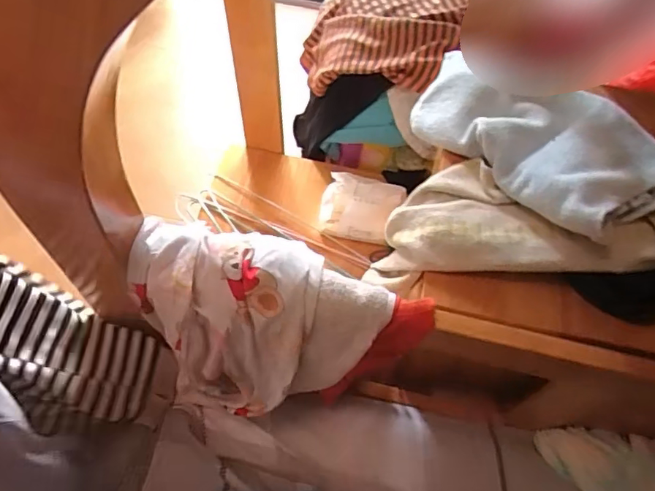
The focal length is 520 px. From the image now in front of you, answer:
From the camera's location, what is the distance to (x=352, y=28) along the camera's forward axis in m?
0.85

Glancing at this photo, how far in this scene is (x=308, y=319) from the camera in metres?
0.49

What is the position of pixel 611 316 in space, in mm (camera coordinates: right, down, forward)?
(287, 71, 521)

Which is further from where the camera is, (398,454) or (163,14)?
(163,14)

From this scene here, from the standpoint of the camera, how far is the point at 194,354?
0.53 metres

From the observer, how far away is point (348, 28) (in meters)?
0.86

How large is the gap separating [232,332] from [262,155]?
0.54 meters

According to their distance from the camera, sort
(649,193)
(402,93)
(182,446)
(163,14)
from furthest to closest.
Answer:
1. (163,14)
2. (402,93)
3. (182,446)
4. (649,193)

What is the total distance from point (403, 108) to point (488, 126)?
0.898ft

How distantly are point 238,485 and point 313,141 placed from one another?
0.61 m

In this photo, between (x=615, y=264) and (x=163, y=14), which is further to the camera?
(x=163, y=14)

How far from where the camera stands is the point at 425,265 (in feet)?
1.79

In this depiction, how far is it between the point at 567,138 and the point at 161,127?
1116 millimetres

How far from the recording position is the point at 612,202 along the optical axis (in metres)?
0.51

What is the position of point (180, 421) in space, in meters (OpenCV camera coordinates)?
(-0.174, 0.209, 0.610)

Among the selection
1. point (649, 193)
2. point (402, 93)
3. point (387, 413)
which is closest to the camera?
point (649, 193)

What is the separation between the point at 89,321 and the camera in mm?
622

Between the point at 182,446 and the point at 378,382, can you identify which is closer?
the point at 182,446

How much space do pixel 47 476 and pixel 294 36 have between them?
1453mm

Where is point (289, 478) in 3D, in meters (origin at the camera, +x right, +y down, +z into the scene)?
(-0.044, 0.275, 0.608)

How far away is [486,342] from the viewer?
49.2 cm

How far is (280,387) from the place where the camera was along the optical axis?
55.8 cm

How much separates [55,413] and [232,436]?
0.655 feet
